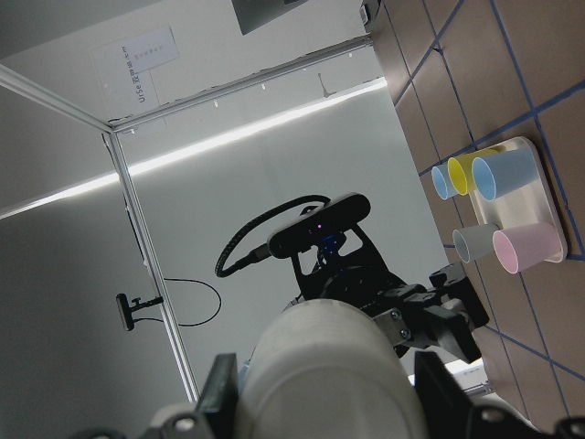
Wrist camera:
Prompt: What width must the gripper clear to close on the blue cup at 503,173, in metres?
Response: Maybe 0.07 metres.

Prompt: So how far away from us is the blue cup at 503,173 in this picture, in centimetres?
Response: That's 67 centimetres.

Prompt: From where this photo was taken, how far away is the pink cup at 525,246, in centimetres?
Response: Around 68 centimetres.

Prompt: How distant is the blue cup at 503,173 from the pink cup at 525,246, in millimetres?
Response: 124 millimetres or so.

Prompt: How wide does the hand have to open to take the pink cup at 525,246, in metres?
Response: 0.07 metres or so.

